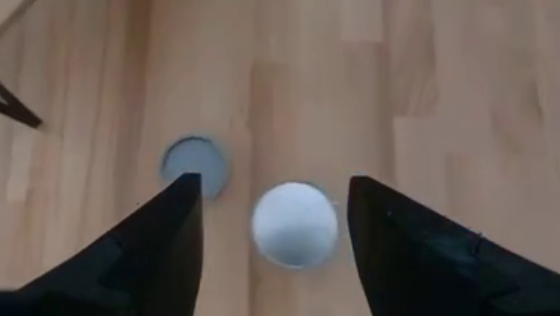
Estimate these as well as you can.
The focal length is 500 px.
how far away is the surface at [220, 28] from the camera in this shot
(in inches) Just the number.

20.3

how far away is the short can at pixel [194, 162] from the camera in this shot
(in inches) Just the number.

18.2

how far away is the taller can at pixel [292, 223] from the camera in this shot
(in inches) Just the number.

15.1

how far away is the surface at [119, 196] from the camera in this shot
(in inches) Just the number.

19.2

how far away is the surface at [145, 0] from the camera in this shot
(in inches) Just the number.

20.6

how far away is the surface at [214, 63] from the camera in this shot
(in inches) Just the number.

20.0

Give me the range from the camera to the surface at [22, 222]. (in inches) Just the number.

19.1

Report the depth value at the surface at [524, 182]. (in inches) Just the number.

18.9

